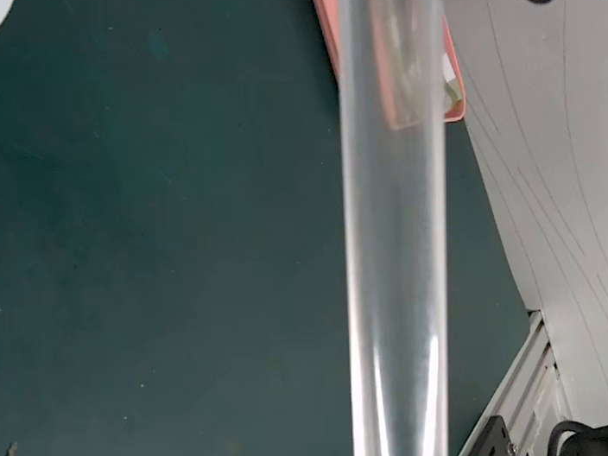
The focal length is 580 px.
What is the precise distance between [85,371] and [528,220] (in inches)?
21.78

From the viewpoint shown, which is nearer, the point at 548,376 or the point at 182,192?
the point at 182,192

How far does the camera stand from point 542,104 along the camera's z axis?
2.069 ft

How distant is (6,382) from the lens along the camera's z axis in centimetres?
23.3

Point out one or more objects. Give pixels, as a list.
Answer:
- tube (395,256)

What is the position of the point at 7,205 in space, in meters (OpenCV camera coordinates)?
(-0.113, -0.006, 0.252)

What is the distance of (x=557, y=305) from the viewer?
67.8 centimetres

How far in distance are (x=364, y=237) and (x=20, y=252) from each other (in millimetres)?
217

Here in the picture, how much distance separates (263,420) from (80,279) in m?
0.117

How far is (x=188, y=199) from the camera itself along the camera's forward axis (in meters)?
0.319

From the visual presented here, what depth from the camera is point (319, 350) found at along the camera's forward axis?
365 mm

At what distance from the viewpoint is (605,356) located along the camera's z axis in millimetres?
662

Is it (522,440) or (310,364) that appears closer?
(310,364)

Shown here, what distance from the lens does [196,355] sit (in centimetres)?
29.7

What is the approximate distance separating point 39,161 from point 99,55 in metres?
0.062

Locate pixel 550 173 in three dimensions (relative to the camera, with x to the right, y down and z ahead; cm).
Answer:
(28.3, -5.8, 64.3)

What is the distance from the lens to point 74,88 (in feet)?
0.945
